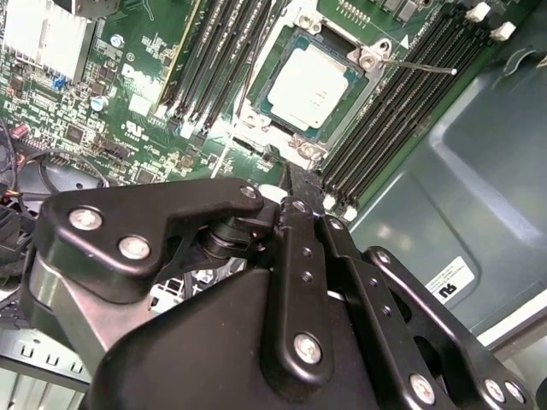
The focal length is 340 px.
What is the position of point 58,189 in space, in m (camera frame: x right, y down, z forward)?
(-0.183, -0.012, 0.287)

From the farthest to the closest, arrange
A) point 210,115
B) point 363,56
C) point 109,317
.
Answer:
point 210,115
point 363,56
point 109,317

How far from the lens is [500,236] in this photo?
15.4cm

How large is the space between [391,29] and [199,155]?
0.154m

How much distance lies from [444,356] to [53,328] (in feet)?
0.331

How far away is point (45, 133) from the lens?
0.814ft

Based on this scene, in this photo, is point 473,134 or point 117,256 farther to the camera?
point 473,134

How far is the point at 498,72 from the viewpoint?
0.209 meters

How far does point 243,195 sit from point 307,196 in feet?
0.127

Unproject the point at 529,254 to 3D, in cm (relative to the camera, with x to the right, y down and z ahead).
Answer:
(10.6, 2.1, 13.8)

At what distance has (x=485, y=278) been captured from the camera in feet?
0.495

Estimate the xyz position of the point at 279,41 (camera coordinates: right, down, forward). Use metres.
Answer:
(0.004, -0.101, 0.211)

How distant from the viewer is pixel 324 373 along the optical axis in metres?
0.060

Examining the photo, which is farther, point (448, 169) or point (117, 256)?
point (448, 169)

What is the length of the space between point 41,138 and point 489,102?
311mm

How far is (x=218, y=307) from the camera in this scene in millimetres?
71

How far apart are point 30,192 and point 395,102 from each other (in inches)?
10.78

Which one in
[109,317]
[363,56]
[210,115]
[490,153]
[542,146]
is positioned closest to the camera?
[109,317]

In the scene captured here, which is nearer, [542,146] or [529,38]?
[542,146]

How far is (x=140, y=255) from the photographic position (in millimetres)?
69

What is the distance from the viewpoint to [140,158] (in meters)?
0.257

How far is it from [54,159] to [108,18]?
0.115m

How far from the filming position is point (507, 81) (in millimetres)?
200
